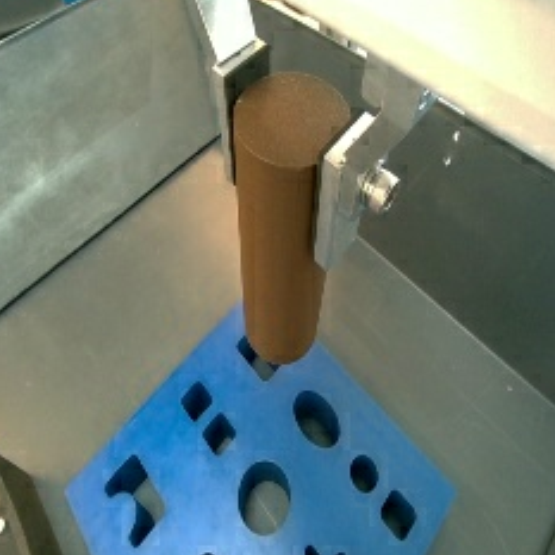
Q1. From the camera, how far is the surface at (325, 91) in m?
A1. 0.130 m

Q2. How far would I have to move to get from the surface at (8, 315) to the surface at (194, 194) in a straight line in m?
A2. 0.265 m

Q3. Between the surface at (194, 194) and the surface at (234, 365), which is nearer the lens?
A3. the surface at (234, 365)

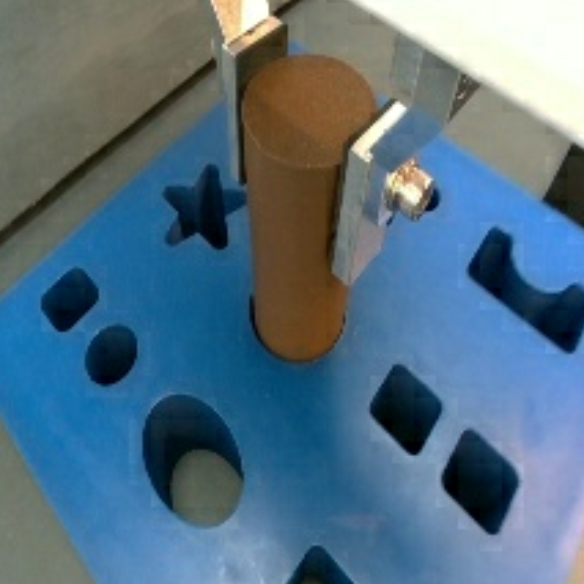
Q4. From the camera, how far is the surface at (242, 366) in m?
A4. 0.181 m

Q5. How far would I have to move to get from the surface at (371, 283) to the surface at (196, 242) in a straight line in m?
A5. 0.086 m

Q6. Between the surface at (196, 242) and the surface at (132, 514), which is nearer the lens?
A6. the surface at (132, 514)

